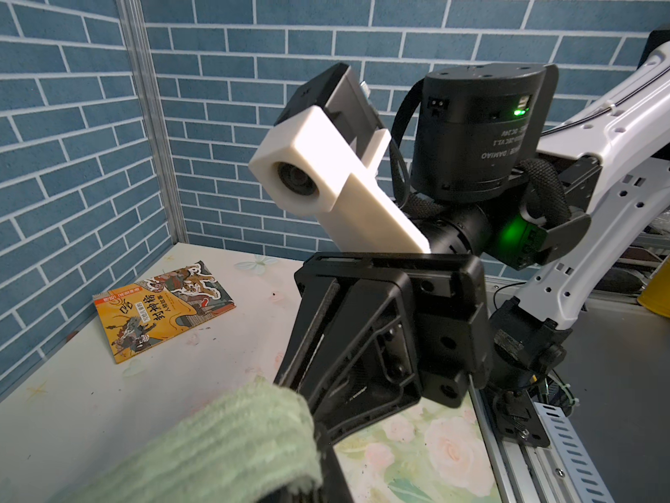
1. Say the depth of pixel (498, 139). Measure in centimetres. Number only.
15.9
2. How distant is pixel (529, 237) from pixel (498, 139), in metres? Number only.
0.077
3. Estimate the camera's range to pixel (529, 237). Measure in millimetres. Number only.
203
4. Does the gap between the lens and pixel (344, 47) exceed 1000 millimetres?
No.
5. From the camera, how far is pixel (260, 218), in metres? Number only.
0.742
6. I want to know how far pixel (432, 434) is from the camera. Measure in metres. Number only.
0.415
